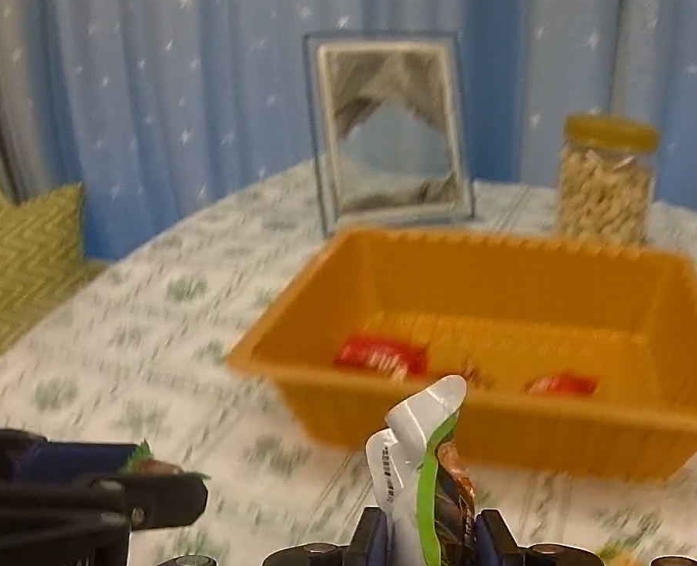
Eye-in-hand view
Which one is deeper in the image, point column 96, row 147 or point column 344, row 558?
point column 96, row 147

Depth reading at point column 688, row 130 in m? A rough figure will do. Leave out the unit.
0.73

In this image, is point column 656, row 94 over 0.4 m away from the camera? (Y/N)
Y.

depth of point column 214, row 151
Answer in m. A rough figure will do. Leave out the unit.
1.04

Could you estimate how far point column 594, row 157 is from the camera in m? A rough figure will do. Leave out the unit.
0.50

